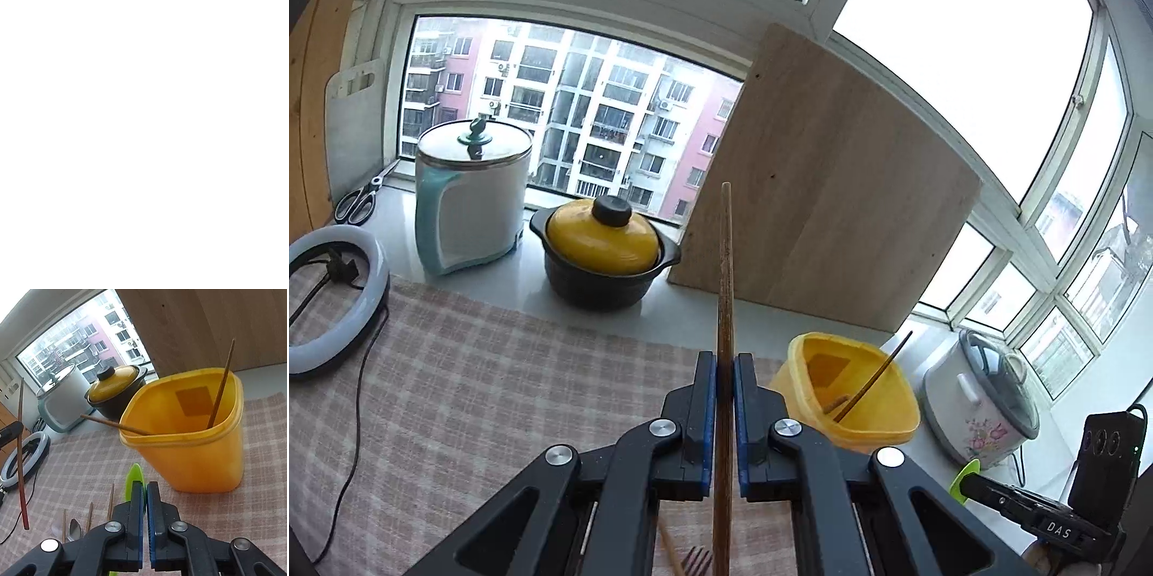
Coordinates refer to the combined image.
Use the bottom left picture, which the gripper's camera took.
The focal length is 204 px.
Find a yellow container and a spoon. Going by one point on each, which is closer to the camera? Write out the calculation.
Yellow container: at (189, 441), depth: about 18.2 cm
Spoon: at (75, 529), depth: about 33.8 cm
Depths: 18.2 < 33.8
Closer: yellow container
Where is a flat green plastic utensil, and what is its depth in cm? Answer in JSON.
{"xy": [133, 477], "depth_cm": 12.9}
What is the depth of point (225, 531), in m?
0.227
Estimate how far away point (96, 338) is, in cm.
63.3
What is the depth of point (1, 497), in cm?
55.2
